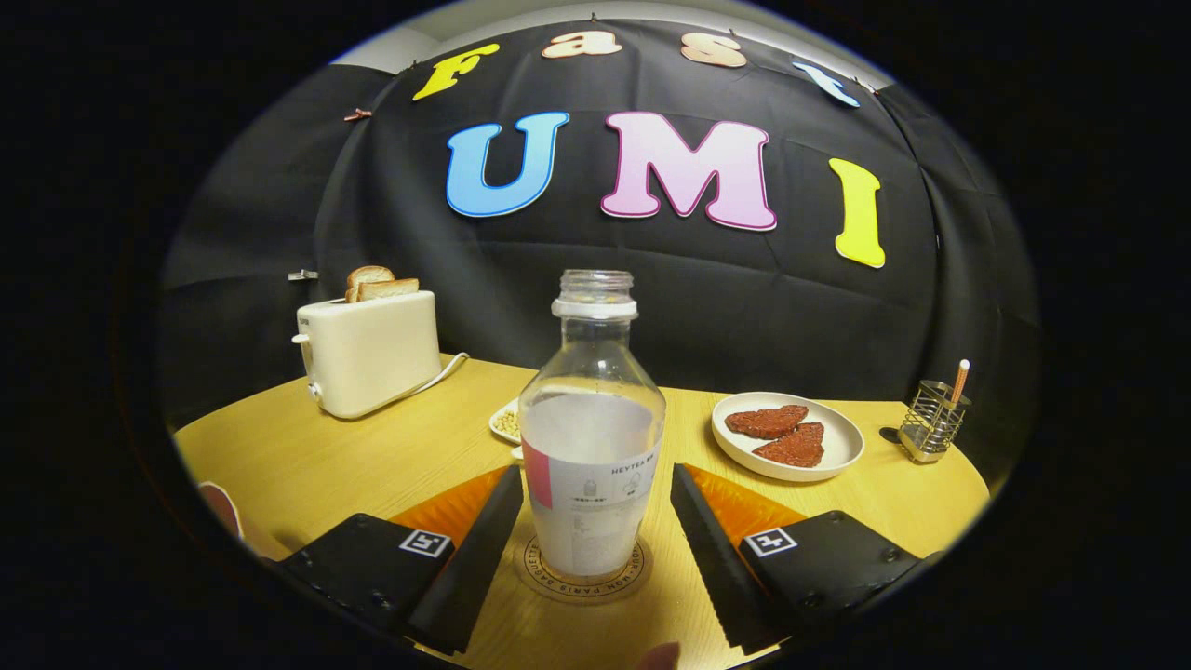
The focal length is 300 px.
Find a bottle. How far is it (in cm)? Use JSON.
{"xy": [589, 403], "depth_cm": 10.1}
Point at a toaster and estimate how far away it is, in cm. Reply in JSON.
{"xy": [369, 338], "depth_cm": 30.6}
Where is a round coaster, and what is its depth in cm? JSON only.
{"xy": [635, 575], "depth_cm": 13.6}
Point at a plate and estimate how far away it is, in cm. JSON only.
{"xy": [841, 434], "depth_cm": 28.1}
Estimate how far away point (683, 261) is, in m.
0.524
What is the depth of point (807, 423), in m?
0.309
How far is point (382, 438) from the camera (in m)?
0.267
